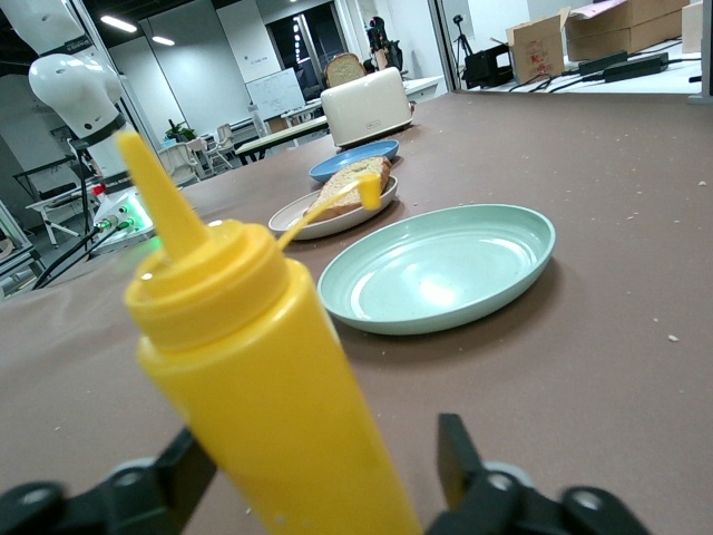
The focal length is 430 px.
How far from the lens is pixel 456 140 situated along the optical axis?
0.863 metres

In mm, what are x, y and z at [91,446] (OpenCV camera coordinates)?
(-198, 131, 316)

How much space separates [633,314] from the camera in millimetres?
259

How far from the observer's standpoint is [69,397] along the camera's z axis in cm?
39.9

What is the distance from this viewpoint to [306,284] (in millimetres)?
111

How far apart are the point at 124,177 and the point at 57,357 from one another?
0.600 metres

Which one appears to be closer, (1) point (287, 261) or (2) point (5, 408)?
(1) point (287, 261)

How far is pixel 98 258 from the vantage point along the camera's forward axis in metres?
0.942

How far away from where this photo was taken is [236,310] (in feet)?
0.312

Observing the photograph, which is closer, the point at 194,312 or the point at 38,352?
the point at 194,312

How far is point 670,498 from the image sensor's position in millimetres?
164

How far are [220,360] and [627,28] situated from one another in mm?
1421

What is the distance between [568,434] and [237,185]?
1.191 m

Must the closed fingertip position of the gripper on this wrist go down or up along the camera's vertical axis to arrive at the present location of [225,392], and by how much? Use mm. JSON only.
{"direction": "up", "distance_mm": 32}

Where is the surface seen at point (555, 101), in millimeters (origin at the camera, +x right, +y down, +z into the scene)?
(413, -353, 902)

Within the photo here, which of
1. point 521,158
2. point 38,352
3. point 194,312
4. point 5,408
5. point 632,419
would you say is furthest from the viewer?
point 521,158

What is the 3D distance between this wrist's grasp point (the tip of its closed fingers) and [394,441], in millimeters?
81

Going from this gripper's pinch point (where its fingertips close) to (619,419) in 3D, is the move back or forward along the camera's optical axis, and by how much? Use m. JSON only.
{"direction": "forward", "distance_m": 0.036}

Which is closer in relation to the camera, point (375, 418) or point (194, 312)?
point (194, 312)

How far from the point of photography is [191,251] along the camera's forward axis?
3.90 inches

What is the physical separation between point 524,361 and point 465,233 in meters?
0.190

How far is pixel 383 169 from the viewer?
64.3 centimetres

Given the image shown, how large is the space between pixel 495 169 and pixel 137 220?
0.795 metres

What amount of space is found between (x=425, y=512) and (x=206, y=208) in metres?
1.004

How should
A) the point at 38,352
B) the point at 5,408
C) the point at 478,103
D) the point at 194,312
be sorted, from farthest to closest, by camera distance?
the point at 478,103 → the point at 38,352 → the point at 5,408 → the point at 194,312

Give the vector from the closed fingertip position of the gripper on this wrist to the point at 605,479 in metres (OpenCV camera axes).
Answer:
(0.113, 0.028, 0.014)

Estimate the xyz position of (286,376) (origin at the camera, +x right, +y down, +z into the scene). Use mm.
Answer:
(-17, 25, 101)
